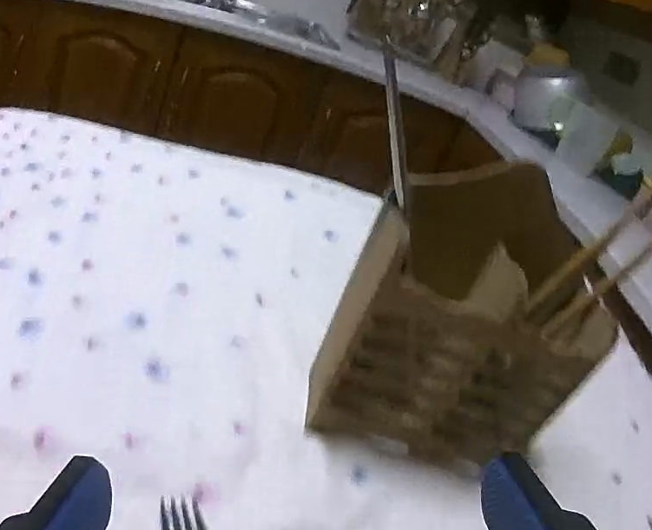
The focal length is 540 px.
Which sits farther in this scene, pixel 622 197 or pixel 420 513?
pixel 622 197

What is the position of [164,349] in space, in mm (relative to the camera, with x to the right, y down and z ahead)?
(-99, 51, 315)

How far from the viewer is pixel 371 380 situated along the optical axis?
290mm

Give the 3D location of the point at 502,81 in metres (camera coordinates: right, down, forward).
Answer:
(0.590, -0.619, 1.655)

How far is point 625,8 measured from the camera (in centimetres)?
132.1

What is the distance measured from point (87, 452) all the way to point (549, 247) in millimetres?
288

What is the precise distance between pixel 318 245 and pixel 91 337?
24.0 cm

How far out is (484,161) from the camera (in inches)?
45.81

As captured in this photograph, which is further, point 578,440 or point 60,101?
point 60,101

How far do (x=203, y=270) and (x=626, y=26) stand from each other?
1.77 m

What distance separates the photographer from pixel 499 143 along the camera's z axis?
111.6cm

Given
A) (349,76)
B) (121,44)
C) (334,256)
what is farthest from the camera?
(349,76)

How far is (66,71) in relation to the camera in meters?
1.12

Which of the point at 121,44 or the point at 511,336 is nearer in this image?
the point at 511,336

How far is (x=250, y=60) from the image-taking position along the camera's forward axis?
1.18 m

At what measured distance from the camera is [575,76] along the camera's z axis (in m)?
1.29

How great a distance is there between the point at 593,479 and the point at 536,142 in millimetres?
1104

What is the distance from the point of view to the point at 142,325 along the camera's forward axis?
1.065 feet

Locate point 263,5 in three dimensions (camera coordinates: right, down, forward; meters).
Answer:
(-0.187, -0.836, 1.573)

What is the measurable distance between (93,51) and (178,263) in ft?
3.18

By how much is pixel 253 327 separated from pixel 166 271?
77 millimetres

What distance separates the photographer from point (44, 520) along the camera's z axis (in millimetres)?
76

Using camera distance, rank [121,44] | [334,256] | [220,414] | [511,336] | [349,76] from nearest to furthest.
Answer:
1. [511,336]
2. [220,414]
3. [334,256]
4. [121,44]
5. [349,76]
